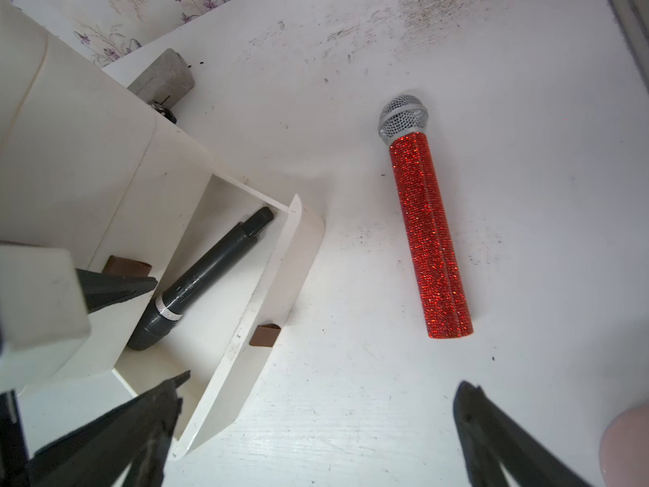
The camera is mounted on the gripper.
Question: Estimate the real-world distance between the red glitter microphone near x=429, y=235 and the grey block near x=163, y=79.
Answer: 18.1 in.

Question: Say how far the surface at x=523, y=68 is from the surface at x=108, y=440.
Answer: 16.4 in.

Question: Work out how much farther the surface at x=257, y=170 lies from the camera than the red glitter microphone near x=429, y=235 does.
Answer: 4.5 in.

Question: depth from camera for the grey block near x=163, y=79
Answer: 16.7 in.

